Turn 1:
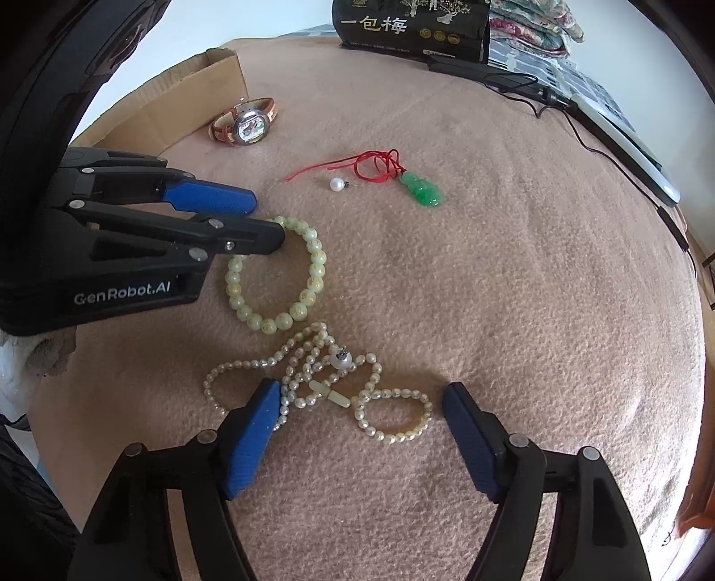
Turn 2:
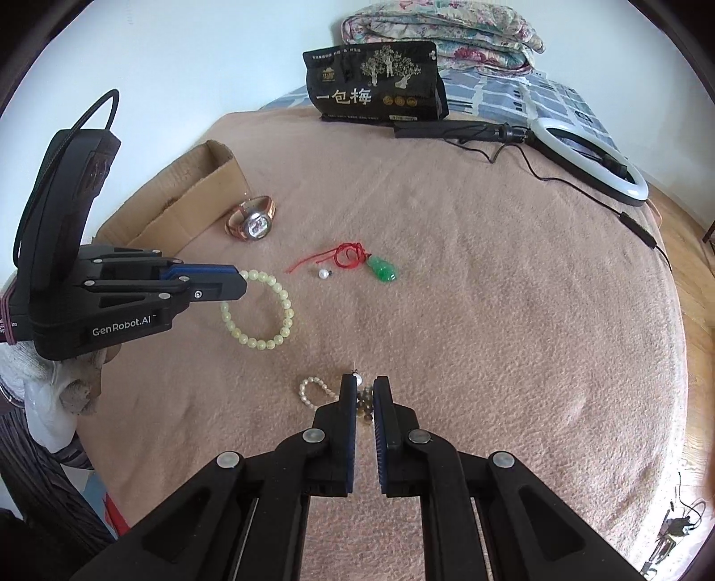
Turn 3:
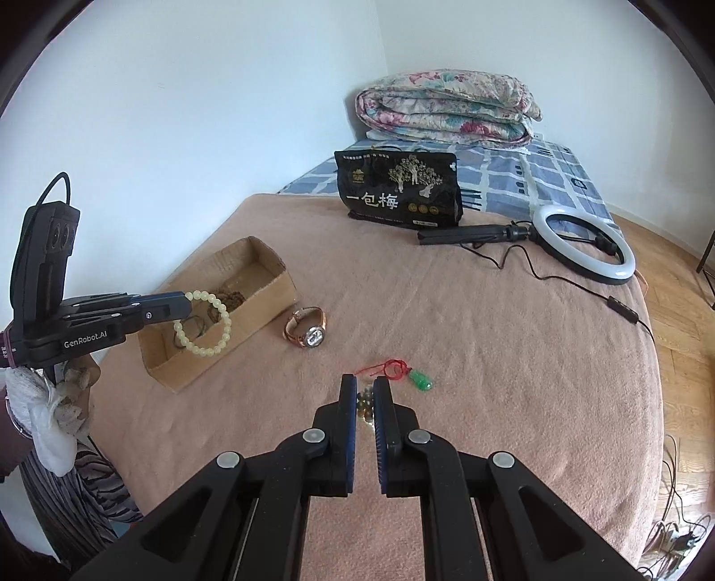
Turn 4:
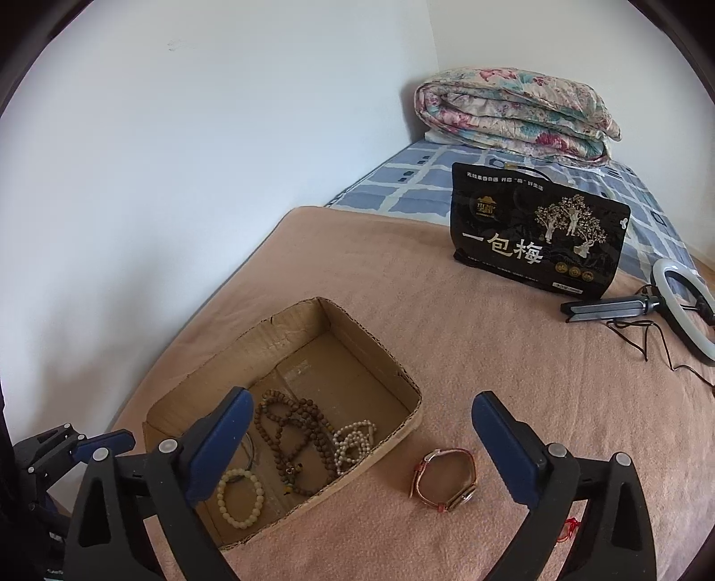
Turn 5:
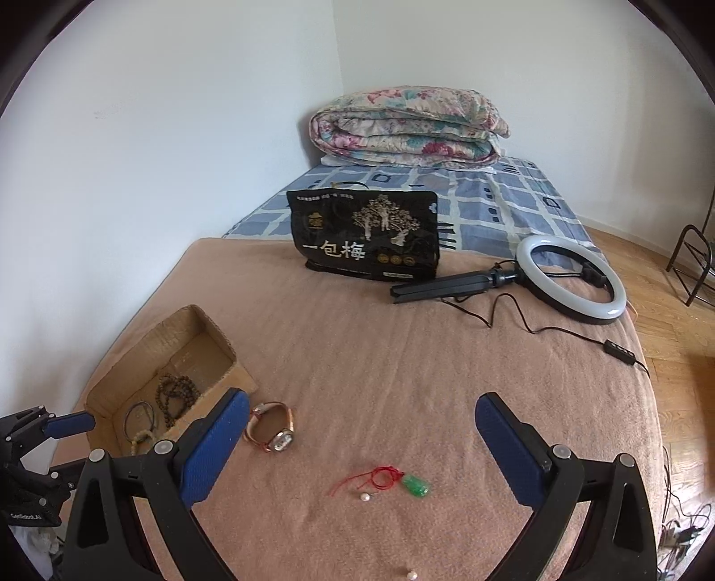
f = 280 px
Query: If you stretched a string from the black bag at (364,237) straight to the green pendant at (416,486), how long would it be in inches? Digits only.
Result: 13.2
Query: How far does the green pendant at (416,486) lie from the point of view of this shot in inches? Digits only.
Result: 8.8
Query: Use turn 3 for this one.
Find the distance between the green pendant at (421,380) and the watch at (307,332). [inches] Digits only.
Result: 5.9
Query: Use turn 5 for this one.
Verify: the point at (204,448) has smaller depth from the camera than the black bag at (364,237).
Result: Yes
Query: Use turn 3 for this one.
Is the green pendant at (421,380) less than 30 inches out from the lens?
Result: Yes
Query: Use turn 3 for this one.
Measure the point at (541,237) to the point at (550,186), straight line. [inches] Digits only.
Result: 15.4
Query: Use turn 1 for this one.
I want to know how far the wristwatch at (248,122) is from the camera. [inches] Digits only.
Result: 6.5
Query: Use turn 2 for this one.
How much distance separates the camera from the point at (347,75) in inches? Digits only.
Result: 12.9
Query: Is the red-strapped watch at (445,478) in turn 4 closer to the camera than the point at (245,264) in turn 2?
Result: Yes
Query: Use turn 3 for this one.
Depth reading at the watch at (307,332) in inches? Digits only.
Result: 13.5
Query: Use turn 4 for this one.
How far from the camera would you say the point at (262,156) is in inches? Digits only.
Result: 17.2
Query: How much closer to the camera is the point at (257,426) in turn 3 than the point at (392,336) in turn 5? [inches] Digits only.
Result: 3.0
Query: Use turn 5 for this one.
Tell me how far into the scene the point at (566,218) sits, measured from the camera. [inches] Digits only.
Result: 24.2
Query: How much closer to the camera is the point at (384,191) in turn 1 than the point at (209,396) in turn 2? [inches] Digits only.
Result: 1.7
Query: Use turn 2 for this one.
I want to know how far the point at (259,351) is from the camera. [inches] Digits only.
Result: 8.2
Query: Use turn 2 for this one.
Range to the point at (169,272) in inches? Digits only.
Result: 5.8
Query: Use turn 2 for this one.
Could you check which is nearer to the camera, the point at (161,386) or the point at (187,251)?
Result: point at (161,386)
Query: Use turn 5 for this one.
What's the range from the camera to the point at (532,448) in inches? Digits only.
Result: 2.6
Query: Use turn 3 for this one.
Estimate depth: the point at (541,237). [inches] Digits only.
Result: 16.4
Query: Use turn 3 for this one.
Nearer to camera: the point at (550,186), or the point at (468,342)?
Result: point at (468,342)
